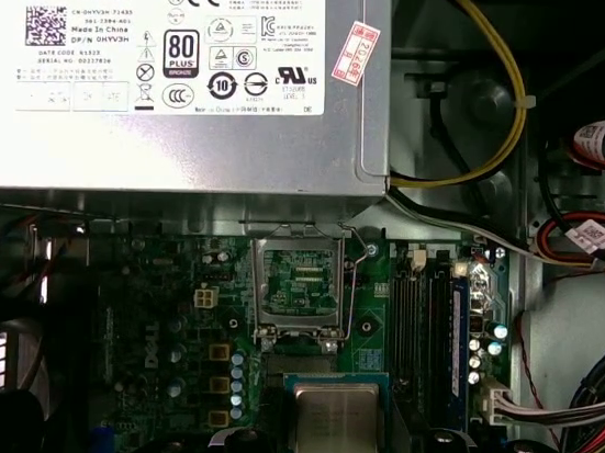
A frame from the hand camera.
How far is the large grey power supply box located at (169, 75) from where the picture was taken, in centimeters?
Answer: Approximately 10.7 centimeters.
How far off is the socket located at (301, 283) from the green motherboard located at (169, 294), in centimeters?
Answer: Approximately 7.5 centimeters.
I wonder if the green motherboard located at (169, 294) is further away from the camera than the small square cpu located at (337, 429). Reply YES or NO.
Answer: YES.
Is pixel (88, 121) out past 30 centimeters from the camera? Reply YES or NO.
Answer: NO.
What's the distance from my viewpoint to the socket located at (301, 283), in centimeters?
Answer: Approximately 24.6 centimeters.
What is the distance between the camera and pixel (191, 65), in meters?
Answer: Approximately 0.107 meters.
